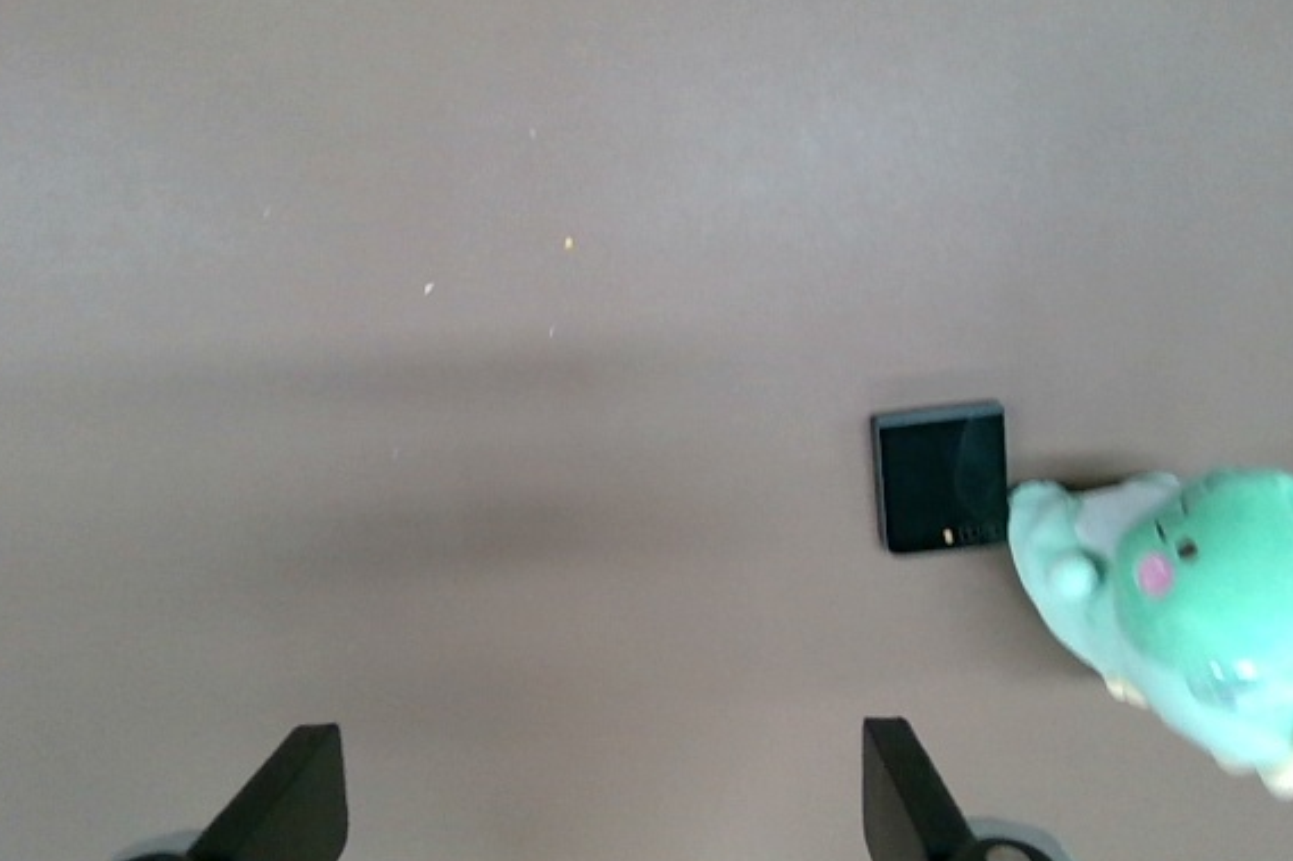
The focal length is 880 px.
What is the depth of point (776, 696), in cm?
53.2
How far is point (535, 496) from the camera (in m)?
0.512
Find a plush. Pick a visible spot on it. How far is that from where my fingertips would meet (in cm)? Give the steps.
Where the fingertips would meet: at (604, 737), depth ≈ 16.4 cm
Plush: at (1219, 596), depth ≈ 34.3 cm
Forward = object depth − fingertip depth = 34.3 − 16.4 = 17.9 cm
Right of the fingertips ≈ 23.0 cm
Down from the fingertips ≈ 1.1 cm
Total distance = √(forward² + right² + down²) = √(17.9² + 23.0² + 1.1²) = 29.2 cm
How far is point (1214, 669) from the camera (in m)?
0.345
